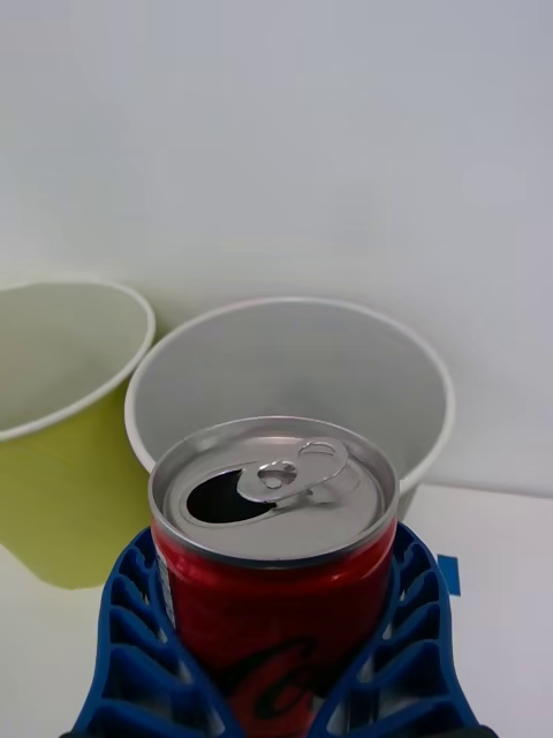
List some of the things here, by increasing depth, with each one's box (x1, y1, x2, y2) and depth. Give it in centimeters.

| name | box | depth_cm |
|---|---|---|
| yellow-green paper cup | [0, 281, 154, 588] | 32.4 |
| white paper cup | [126, 298, 454, 492] | 37.2 |
| blue tape piece | [437, 555, 461, 596] | 43.0 |

